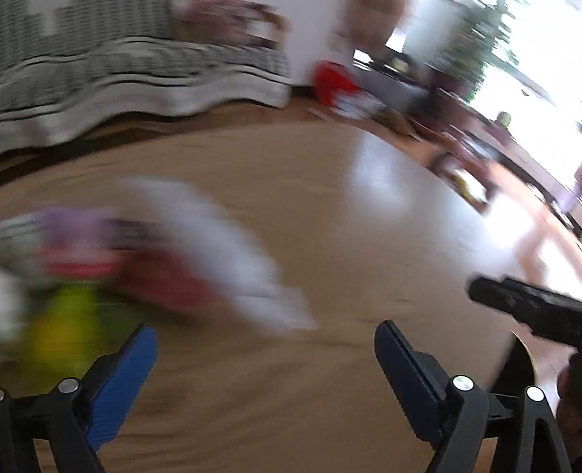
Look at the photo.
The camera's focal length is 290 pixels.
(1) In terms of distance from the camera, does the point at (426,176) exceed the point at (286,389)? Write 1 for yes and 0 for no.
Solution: 1
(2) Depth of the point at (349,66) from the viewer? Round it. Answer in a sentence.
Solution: From the lens, the point at (349,66) is about 221 cm away.
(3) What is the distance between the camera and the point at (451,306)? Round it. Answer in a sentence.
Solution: Relative to the camera, the point at (451,306) sits at a depth of 30 cm.
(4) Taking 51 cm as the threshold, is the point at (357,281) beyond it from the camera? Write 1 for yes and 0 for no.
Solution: 0
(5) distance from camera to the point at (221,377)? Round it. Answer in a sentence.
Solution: The camera sees the point at (221,377) at a depth of 19 cm.
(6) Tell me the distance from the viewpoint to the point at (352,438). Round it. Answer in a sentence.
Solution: The range from the camera to the point at (352,438) is 18 cm.
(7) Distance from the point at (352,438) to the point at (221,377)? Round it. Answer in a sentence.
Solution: A string stretched from the point at (221,377) to the point at (352,438) would measure 11 cm.
